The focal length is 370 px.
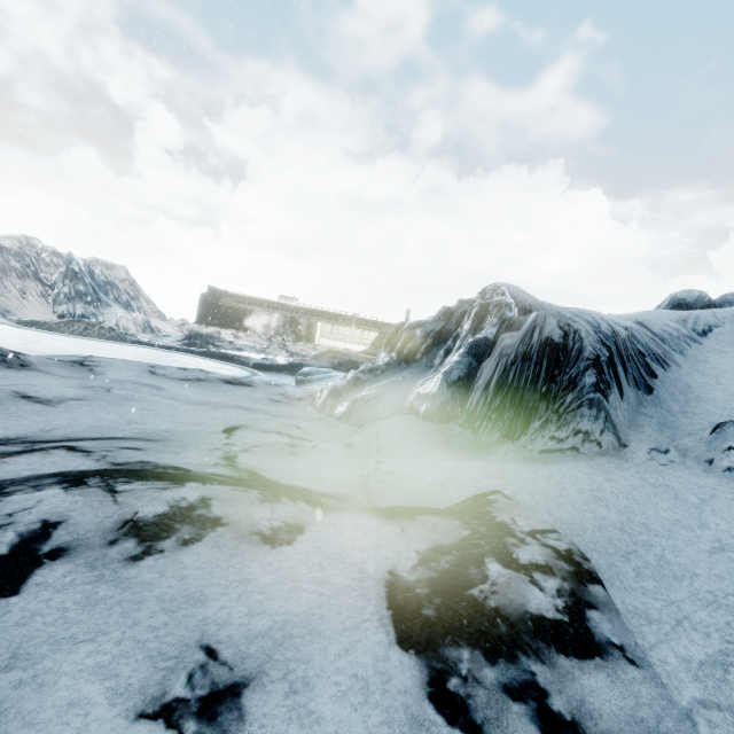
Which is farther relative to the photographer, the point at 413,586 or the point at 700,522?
the point at 700,522

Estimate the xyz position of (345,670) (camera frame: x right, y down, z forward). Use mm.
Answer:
(-116, 1661, 2010)

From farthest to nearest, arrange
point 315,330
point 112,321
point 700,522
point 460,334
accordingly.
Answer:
point 315,330, point 112,321, point 460,334, point 700,522

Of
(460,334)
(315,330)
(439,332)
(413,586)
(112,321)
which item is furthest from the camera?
(315,330)

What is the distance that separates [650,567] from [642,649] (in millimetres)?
881

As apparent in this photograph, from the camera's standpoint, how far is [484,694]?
198cm

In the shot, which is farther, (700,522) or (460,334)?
(460,334)

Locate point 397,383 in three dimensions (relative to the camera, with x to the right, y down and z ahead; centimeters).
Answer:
(82, 45, 995)

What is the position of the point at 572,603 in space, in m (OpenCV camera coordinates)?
(1.48, 1.71, 2.65)

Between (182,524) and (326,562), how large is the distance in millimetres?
1149

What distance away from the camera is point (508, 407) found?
654cm

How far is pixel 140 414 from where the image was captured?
23.0 ft

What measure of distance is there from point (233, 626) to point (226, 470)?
2.51m

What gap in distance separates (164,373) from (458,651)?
11.8 m

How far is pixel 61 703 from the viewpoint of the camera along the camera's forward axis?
5.09 feet

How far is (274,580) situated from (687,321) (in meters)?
11.0

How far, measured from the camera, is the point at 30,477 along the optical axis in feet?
10.7

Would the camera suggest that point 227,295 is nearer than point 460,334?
No

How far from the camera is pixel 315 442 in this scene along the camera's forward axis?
6949 mm

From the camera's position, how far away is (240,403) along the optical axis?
9.83 m

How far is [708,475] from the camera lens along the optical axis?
4.18 metres

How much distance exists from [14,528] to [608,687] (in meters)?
3.73

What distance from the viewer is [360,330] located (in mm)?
43531
